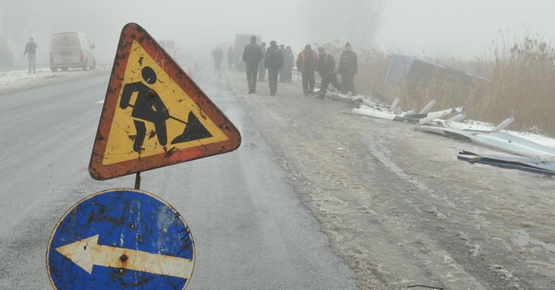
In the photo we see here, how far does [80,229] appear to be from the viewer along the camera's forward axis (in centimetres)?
257

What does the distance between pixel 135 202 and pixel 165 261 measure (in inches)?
11.0

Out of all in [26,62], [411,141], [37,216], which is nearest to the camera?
[37,216]

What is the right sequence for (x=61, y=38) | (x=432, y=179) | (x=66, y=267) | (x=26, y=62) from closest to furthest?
(x=66, y=267) < (x=432, y=179) < (x=61, y=38) < (x=26, y=62)

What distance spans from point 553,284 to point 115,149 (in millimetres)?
2907

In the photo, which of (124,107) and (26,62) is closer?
(124,107)

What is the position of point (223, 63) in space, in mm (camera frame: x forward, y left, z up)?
(53287, 4630, 6994)

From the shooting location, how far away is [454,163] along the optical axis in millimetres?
8403

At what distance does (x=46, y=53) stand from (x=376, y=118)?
198ft

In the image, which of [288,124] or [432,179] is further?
[288,124]

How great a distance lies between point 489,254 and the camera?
14.9ft

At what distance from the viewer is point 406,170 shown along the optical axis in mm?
7833

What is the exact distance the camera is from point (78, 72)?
3293cm

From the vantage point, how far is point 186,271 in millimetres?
2637

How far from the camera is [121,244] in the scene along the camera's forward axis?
2.60 m

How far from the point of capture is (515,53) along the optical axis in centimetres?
1297

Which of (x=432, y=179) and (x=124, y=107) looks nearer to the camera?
(x=124, y=107)

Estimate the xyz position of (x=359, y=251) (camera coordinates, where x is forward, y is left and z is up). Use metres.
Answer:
(4.48, -0.59, -0.76)

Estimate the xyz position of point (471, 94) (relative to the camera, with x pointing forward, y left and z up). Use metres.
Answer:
(14.53, -4.47, 1.16)

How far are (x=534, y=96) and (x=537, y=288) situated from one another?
894 centimetres

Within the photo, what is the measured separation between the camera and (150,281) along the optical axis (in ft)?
8.55

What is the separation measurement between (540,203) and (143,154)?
15.4 ft

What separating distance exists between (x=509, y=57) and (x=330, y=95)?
261 inches
